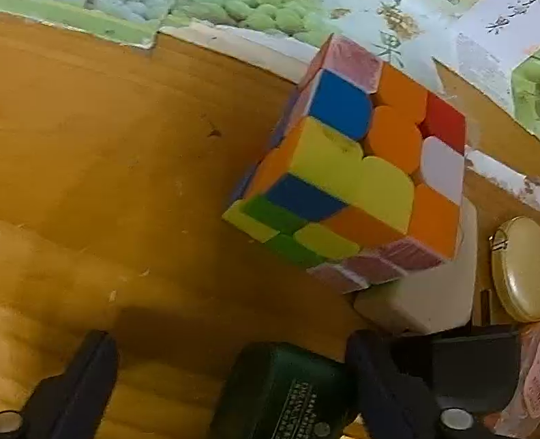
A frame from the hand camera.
What's the depth to the surface at (327, 44)?
[A] 0.118 meters [B] 0.202 meters [C] 0.068 meters [D] 0.040 meters
Answer:
A
how about the surface at (158, 60), is it farther than 0.072 meters from the camera
[A] Yes [B] No
Answer:
A
Which has the lower depth value, the surface at (436, 89) or the surface at (212, 239)?
[A] the surface at (436, 89) [B] the surface at (212, 239)
Answer:
B
ok so the surface at (121, 67) and the surface at (337, 57), which one is further away from the camera in this shot
[A] the surface at (337, 57) [B] the surface at (121, 67)
Answer:
B
Please verify whether the lens is less than 0.09 meters from the surface at (532, 343).
[A] Yes [B] No
Answer:
B
How far is the surface at (327, 44) from the surface at (121, 67)?
[A] 0.143 meters [B] 0.046 meters [C] 0.081 meters [D] 0.026 meters
Answer:
C
